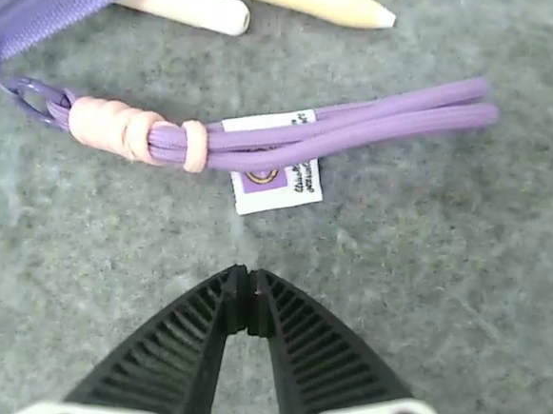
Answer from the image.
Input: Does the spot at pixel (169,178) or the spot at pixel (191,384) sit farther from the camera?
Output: The spot at pixel (169,178).
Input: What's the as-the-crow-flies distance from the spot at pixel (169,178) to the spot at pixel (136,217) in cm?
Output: 1.7 centimetres.
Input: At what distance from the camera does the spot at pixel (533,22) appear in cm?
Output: 14.0 centimetres.
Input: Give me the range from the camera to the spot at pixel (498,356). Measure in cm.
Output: 12.8 centimetres.
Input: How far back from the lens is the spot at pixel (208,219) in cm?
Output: 14.2 centimetres.
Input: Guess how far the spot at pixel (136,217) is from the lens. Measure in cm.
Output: 14.4 centimetres.
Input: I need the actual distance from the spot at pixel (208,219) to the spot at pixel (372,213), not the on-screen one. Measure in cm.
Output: 5.3 centimetres.
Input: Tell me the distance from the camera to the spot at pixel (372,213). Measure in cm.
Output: 13.7 centimetres.
